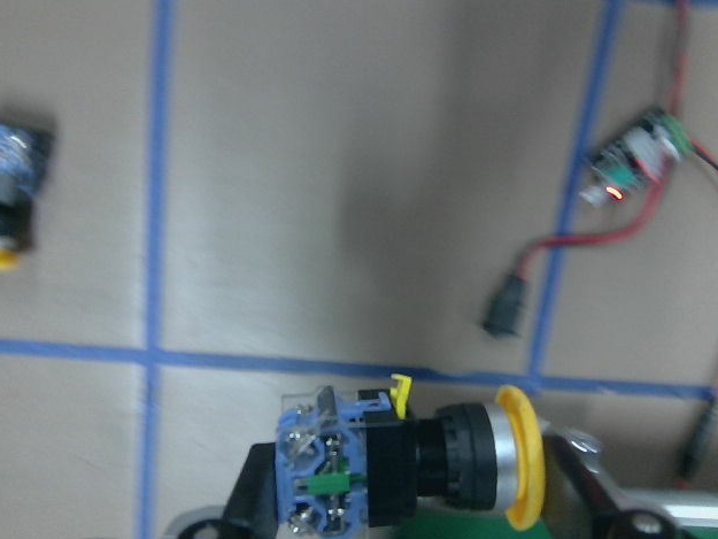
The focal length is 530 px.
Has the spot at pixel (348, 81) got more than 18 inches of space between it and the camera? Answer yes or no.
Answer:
No.
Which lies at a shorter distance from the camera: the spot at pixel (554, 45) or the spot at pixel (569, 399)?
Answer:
spot at pixel (554, 45)
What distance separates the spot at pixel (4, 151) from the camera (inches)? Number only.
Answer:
10.7
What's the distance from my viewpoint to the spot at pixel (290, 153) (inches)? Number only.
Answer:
12.0
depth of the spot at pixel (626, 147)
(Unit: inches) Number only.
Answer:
11.9
